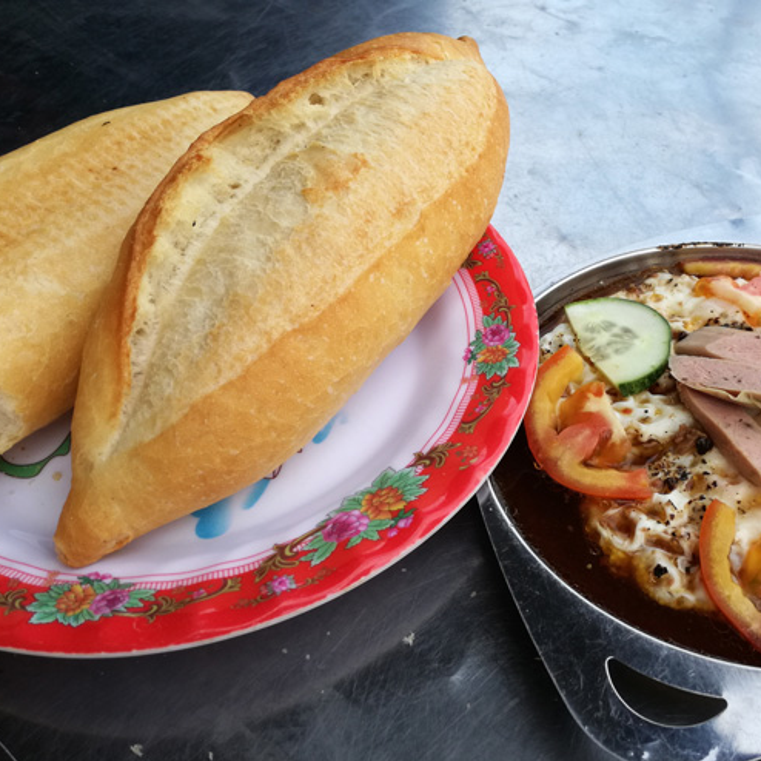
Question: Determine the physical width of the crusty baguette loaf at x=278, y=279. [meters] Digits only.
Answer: 0.082

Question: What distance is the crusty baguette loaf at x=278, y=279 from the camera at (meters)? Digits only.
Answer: 0.317

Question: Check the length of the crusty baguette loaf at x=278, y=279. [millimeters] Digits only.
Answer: 194

